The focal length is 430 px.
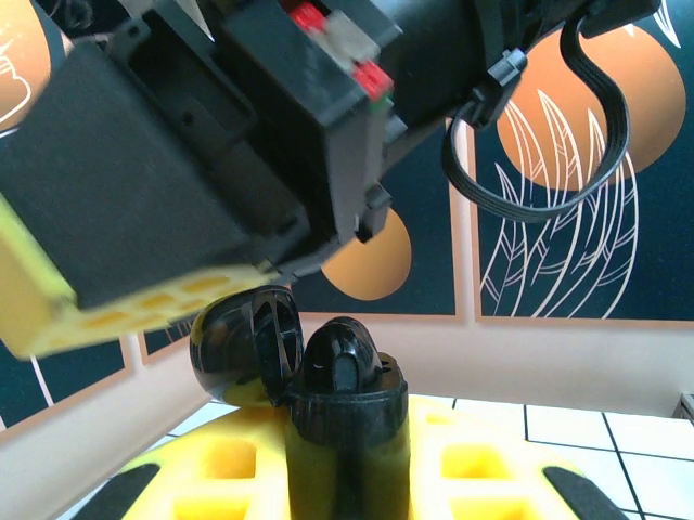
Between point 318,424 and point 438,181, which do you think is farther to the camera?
point 438,181

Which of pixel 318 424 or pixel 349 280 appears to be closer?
pixel 318 424

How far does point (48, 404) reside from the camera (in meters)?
0.509

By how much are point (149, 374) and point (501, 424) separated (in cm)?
52.1

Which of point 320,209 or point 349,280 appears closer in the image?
point 320,209

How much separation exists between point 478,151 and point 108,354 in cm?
61.4

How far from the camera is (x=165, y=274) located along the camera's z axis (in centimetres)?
8.1

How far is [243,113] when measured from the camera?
0.298 ft

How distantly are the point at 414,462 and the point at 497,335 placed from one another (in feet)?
2.245

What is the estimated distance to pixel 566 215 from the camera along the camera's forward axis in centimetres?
63.2

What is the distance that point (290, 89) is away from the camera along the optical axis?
61 millimetres

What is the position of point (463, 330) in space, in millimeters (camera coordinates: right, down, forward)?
(199, 115, 720)

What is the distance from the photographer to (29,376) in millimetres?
492

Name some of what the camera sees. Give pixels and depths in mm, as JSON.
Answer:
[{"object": "open black charging case", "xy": [347, 416], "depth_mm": 63}]

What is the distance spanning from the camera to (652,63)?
0.557 metres

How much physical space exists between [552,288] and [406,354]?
0.267 metres

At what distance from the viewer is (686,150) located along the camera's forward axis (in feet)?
1.848

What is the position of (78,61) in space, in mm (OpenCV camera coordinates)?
(-55, -42, 88)
